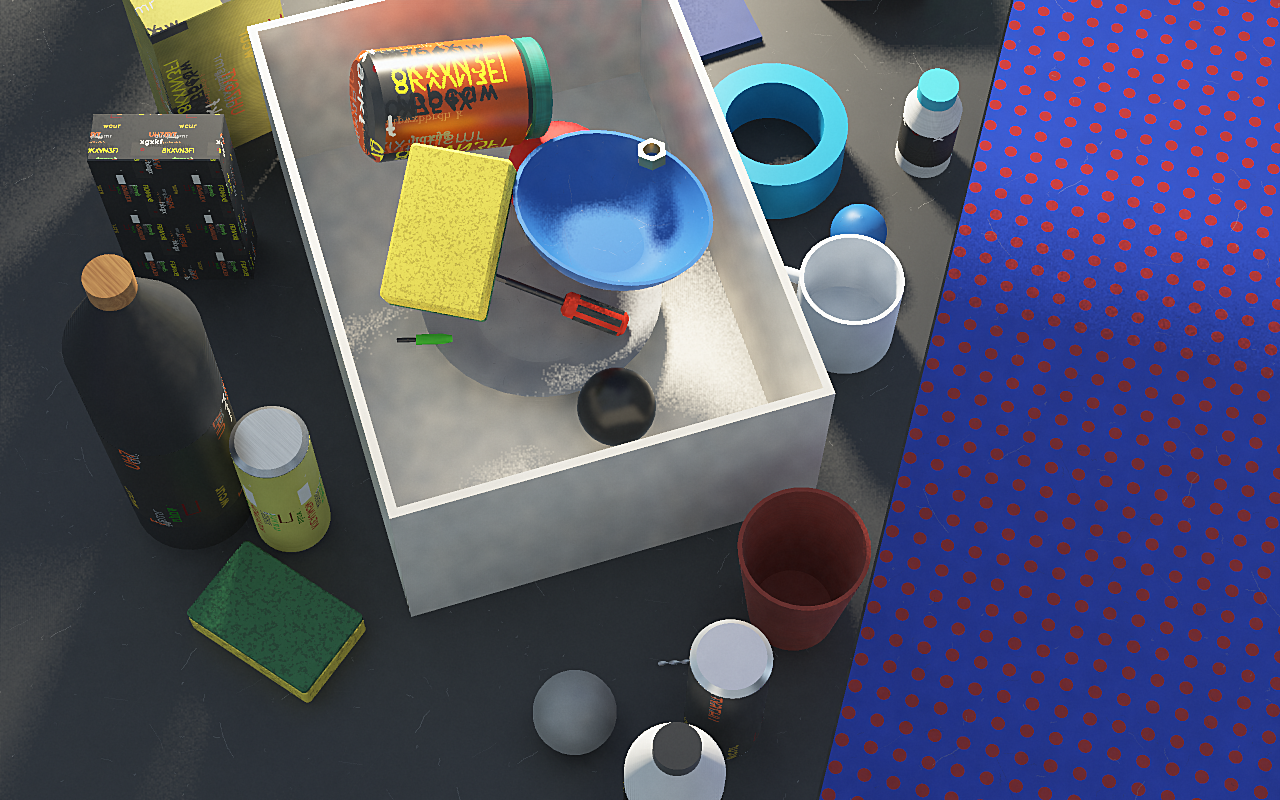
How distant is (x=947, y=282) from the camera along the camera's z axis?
2601 millimetres

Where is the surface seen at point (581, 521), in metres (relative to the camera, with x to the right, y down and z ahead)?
(-0.040, 0.082, 1.474)

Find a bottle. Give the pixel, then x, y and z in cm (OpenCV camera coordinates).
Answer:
(156,404), at (-30.0, 0.3, 135.2)

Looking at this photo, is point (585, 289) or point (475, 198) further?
point (585, 289)

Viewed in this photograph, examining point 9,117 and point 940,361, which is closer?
point 9,117

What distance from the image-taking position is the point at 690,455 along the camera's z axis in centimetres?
143.5

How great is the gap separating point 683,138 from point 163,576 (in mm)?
501

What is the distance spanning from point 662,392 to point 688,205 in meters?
0.142

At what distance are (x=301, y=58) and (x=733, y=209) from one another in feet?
1.105

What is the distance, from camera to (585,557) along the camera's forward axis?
153.2 cm

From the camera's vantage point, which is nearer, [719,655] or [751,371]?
[719,655]

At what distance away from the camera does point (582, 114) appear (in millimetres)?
1718

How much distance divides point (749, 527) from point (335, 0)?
60.9 centimetres

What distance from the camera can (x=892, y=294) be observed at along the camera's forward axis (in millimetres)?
1606

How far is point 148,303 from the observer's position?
131.9 cm

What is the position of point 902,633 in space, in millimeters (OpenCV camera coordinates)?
(289, 257, 2398)

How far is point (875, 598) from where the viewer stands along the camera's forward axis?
2.416 m

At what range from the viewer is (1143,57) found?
2.754 m

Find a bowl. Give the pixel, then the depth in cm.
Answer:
(611, 211), 157.7 cm
